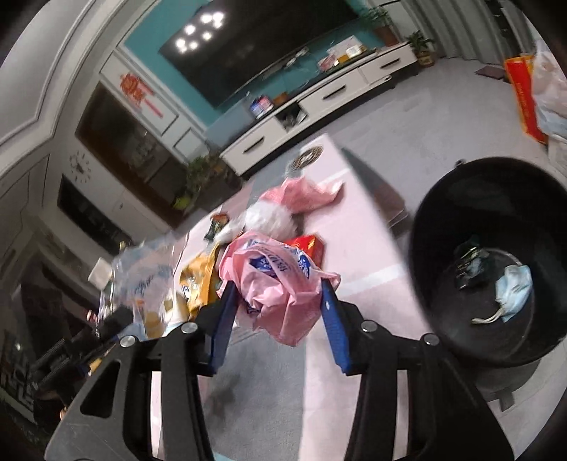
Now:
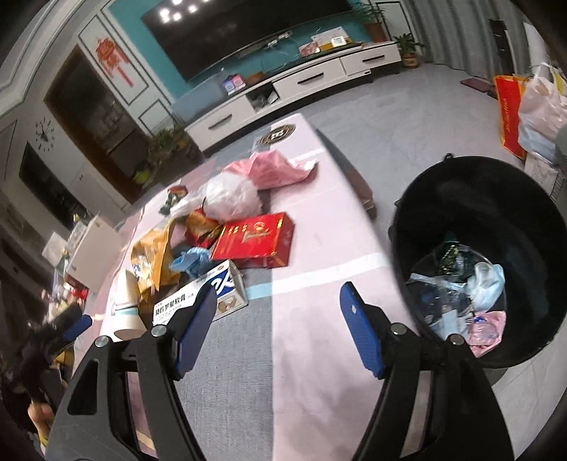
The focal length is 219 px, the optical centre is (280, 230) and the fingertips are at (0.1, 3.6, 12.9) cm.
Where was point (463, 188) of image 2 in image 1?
[477, 193]
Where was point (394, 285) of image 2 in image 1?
[411, 291]
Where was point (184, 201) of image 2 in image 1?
[227, 228]
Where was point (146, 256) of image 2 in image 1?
[194, 278]
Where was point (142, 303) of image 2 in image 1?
[191, 320]
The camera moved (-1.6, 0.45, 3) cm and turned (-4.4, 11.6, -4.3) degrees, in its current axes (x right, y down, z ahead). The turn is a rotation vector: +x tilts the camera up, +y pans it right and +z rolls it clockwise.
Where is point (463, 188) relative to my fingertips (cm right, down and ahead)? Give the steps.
In image 1: (477, 193)
Lens distortion: too large to triangulate
Depth by eye ≈ 19.7 cm
Right of the camera ≈ 22.7 cm
Down from the camera ≈ -5.3 cm
From the fingertips = (right, down, depth) − fingertips = (22.7, -5.3, 19.7) − (0.1, 3.6, 12.9) = (22.6, -8.9, 6.8) cm
Would the fingertips close on that exact spot? no
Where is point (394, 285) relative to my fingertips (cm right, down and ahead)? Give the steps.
In image 1: (411, 291)
Lens distortion: too large to triangulate
Depth by eye ≈ 15.9 cm
Right of the camera ≈ 9.4 cm
Down from the camera ≈ 4.5 cm
From the fingertips = (right, down, depth) − fingertips = (9.4, 4.5, 15.9) − (0.1, 3.6, 12.9) = (9.3, 0.9, 3.0) cm
Would the fingertips close on that exact spot? no
